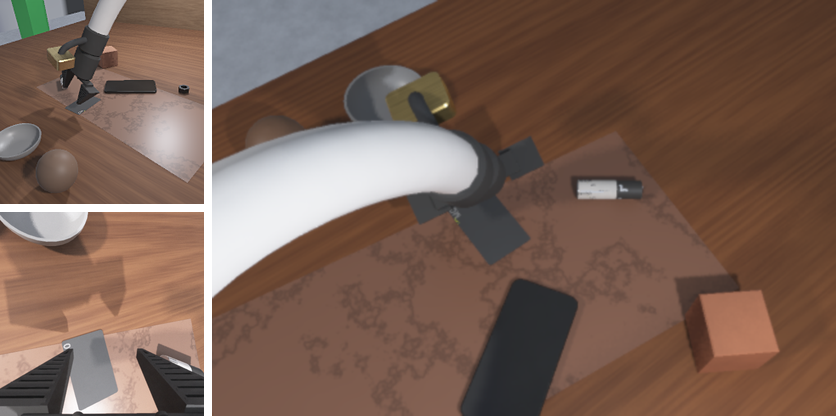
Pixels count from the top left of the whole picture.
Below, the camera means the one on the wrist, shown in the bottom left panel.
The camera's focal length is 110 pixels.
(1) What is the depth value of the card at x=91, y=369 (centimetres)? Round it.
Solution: 14 centimetres.
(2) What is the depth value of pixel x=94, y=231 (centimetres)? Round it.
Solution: 16 centimetres.
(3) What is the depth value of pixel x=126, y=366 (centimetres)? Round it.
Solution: 15 centimetres.
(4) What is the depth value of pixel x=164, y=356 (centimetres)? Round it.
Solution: 16 centimetres.
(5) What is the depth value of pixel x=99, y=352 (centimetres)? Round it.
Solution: 14 centimetres.
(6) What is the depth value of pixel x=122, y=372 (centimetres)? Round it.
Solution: 15 centimetres.
